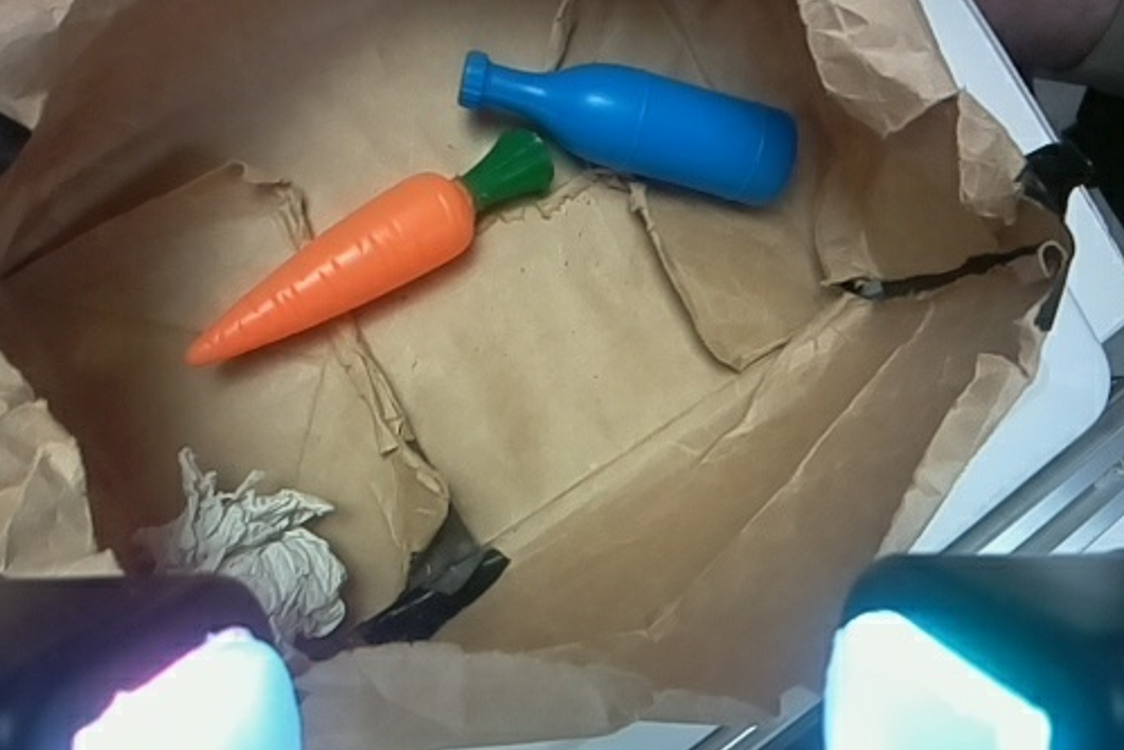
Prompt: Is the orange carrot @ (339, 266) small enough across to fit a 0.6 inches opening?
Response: no

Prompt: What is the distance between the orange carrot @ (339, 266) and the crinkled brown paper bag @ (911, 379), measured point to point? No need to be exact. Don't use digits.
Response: six inches

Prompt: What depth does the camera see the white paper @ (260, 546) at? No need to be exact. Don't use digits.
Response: eight inches

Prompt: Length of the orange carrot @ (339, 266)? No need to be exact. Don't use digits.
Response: five inches

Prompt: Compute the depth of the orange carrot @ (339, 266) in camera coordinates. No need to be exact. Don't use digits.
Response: nine inches

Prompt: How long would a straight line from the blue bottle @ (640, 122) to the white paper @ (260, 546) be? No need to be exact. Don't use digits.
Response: seven inches

